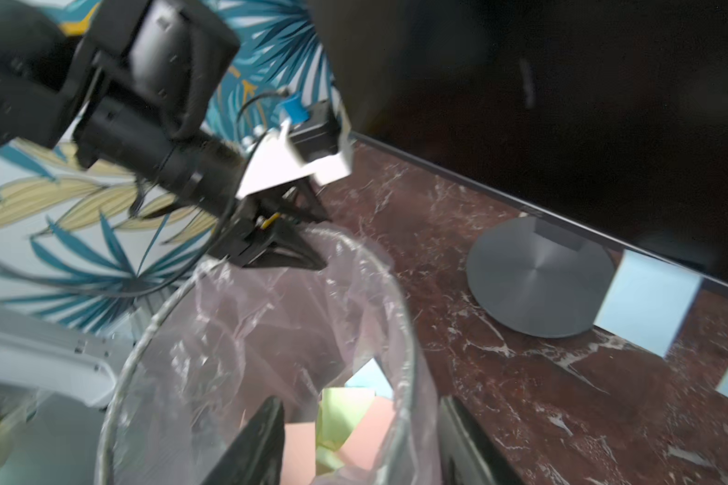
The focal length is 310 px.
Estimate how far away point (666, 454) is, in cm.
32.7
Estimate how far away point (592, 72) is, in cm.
21.5
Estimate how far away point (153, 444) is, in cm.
23.9
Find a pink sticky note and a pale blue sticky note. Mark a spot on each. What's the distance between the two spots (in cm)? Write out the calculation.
Pink sticky note: at (358, 451), depth ≈ 30.0 cm
Pale blue sticky note: at (651, 291), depth ≈ 27.3 cm
Offset across the image ≈ 29.7 cm
Depth offset = 30.0 - 27.3 = 2.7 cm
Distance = √(offset across the image² + depth offset²) = √(29.7² + 2.7²) = 29.8 cm
